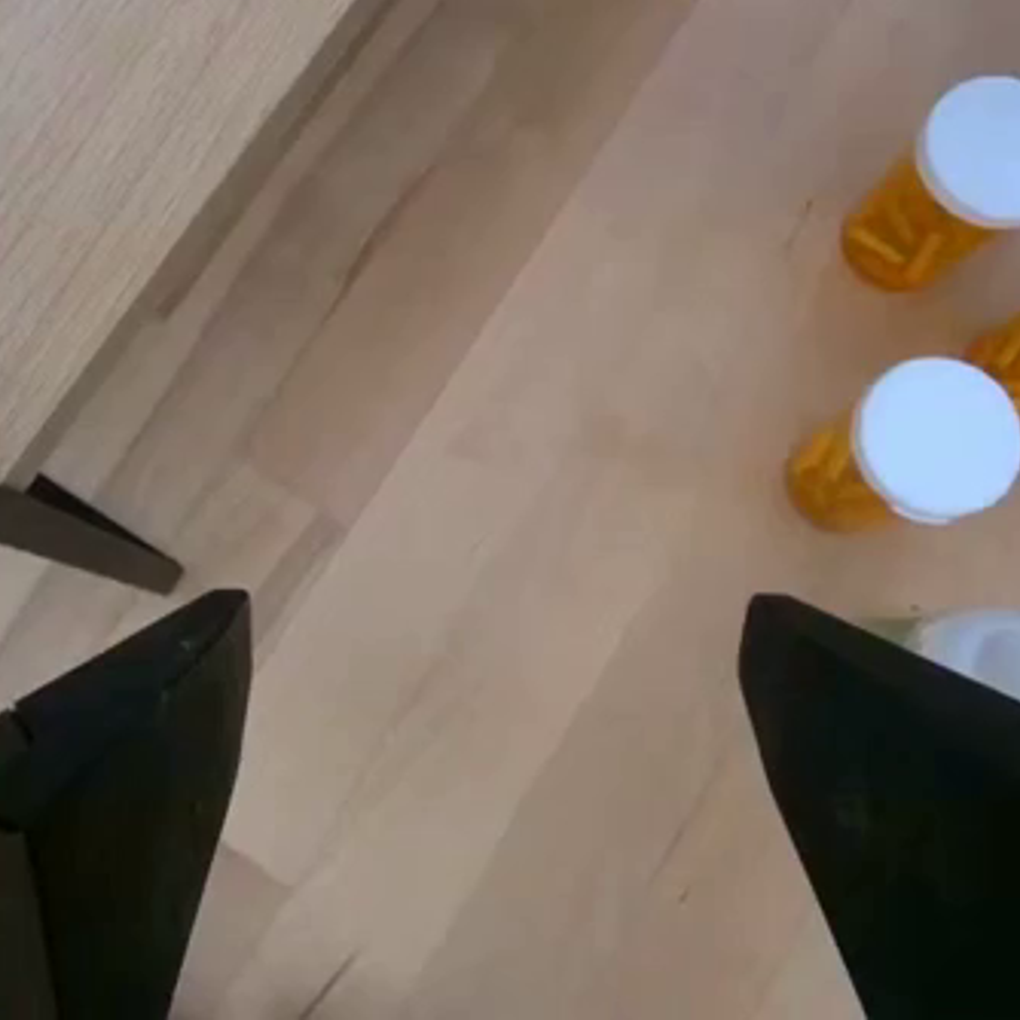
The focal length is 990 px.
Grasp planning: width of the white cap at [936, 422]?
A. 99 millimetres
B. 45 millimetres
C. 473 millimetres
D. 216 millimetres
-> B
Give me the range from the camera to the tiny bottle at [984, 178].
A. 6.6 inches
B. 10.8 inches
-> B
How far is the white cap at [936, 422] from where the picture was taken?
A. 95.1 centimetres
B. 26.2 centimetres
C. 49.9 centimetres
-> B
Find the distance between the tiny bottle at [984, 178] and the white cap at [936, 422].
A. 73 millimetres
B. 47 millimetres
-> A
